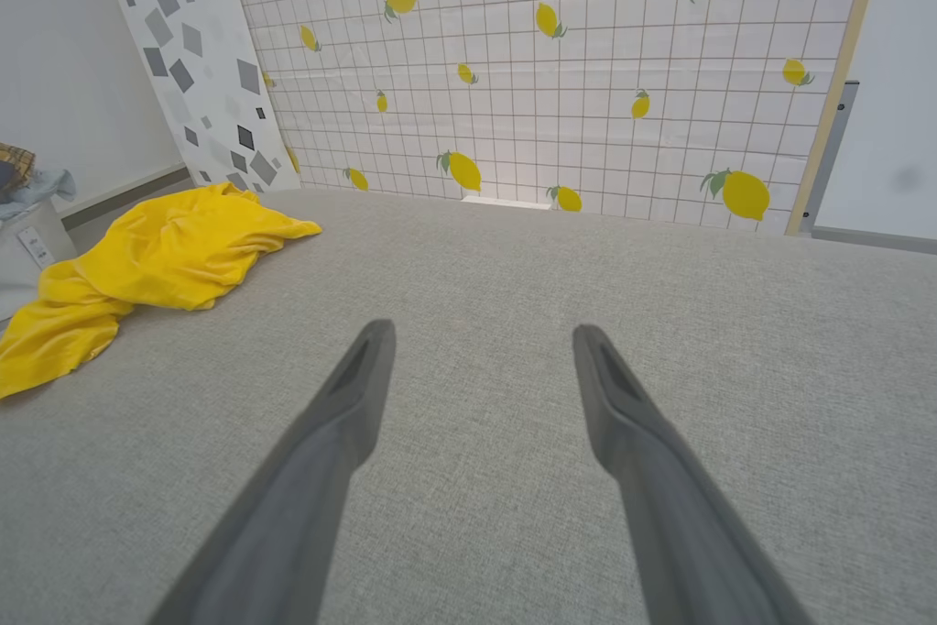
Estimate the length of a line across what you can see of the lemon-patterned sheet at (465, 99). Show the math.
Physical span ≈ 120.5 cm
Endpoints: (272, 99), (824, 99)
Span in the image = 824 − 272 = 552 px
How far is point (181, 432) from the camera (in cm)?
27.3
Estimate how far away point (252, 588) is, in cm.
5.4
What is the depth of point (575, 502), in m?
0.21
